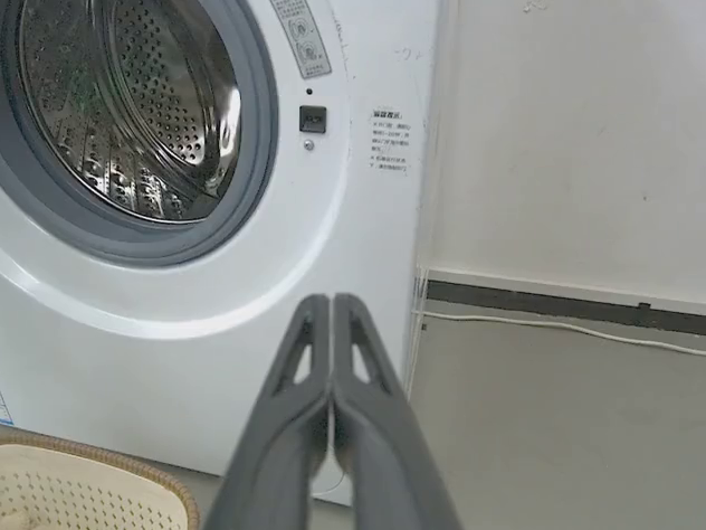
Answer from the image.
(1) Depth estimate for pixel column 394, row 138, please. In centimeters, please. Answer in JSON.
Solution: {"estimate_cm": 42.8}
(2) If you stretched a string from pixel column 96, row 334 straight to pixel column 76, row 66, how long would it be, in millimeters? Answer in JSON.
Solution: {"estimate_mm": 330}
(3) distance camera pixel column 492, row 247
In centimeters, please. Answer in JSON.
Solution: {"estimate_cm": 102.8}
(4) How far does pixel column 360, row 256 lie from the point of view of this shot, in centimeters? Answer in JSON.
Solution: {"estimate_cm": 48.1}
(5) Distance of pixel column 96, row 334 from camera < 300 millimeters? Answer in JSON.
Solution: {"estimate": false}
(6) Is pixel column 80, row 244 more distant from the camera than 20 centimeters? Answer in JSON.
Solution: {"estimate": true}
